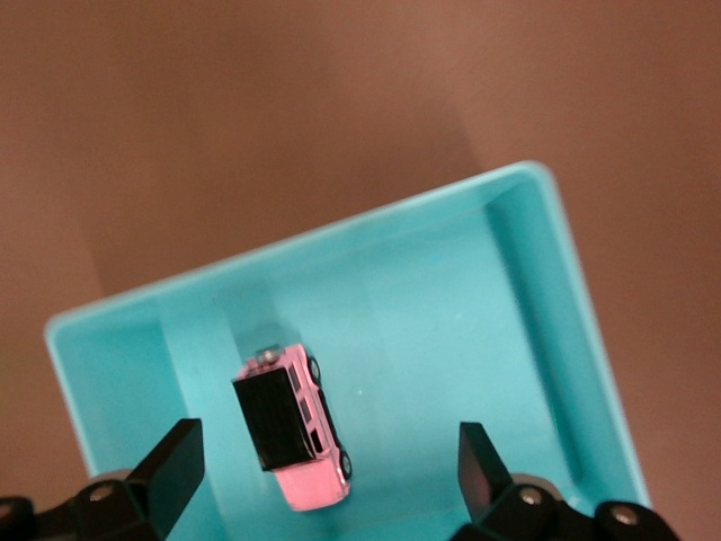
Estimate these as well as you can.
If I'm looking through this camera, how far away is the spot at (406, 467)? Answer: 343 mm
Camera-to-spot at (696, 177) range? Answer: 305 mm
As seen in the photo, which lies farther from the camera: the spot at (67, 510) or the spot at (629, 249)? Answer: the spot at (629, 249)
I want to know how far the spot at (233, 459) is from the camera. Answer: 358 mm
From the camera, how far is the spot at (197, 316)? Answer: 350 mm
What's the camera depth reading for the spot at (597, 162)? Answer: 315 mm
